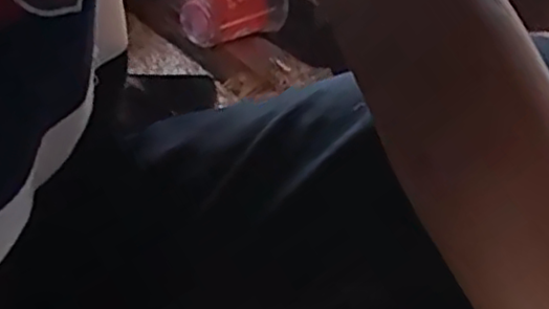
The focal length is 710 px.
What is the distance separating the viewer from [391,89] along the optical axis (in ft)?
0.97

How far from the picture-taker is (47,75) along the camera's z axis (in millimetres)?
281

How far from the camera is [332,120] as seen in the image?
0.37 meters

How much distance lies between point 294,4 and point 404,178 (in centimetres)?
56.6

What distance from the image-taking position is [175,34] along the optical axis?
2.659 ft

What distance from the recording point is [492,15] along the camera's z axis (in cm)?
27.5

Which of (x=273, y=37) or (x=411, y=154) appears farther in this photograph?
(x=273, y=37)

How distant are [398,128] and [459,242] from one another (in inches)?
2.07

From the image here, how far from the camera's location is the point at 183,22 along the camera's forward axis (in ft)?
2.62

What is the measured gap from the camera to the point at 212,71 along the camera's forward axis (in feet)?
2.60

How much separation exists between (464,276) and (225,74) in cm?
52.2

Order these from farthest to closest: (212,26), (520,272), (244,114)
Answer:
(212,26), (244,114), (520,272)

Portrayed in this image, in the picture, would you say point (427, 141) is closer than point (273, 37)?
Yes

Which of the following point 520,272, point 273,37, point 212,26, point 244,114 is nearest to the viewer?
point 520,272

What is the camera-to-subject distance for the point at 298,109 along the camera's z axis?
38.7 cm

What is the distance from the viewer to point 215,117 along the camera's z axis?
423 millimetres

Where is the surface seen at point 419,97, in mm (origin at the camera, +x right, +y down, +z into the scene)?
(58, -23, 289)

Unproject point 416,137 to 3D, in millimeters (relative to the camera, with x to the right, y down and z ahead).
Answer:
(58, -7, 295)

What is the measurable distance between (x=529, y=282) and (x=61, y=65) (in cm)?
19.6

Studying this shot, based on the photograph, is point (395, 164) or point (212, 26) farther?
point (212, 26)

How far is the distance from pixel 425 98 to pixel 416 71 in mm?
12

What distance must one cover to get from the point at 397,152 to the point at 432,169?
0.069ft

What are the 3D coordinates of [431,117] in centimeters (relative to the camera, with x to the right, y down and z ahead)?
(6.2, -1.5, 28.9)
